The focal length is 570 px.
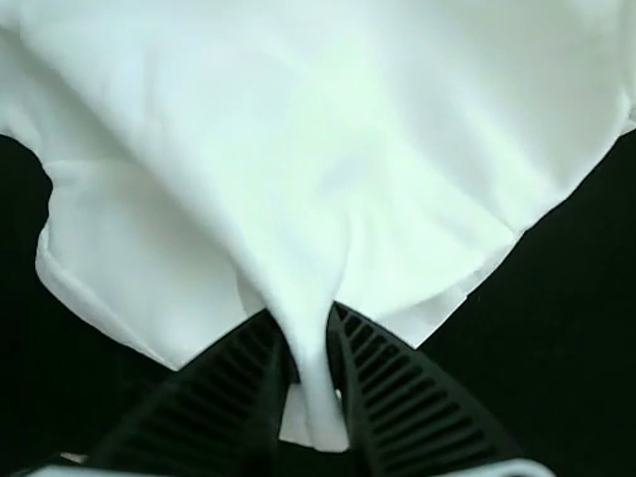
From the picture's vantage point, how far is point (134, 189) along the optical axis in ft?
0.56

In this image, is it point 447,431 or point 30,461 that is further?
point 30,461

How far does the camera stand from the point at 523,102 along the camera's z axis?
171 millimetres

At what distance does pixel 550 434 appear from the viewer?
221 mm

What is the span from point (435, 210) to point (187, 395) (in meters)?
0.10

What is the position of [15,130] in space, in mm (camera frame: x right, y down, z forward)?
(-90, -32, 173)

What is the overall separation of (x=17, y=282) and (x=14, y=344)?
2.4 cm

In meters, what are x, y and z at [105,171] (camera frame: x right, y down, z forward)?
(-0.063, -0.020, 0.172)

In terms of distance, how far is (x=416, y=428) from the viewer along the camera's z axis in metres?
0.09

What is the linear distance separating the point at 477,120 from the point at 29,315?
0.536ft

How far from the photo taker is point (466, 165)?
17.3cm

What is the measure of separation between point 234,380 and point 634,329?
16.7 centimetres

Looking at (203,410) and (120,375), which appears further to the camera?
(120,375)

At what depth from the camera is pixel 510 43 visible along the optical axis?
0.17 m

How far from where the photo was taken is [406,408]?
95 mm

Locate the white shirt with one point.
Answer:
[319, 105]

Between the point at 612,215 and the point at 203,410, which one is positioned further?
the point at 612,215

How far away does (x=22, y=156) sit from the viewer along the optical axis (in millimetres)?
181
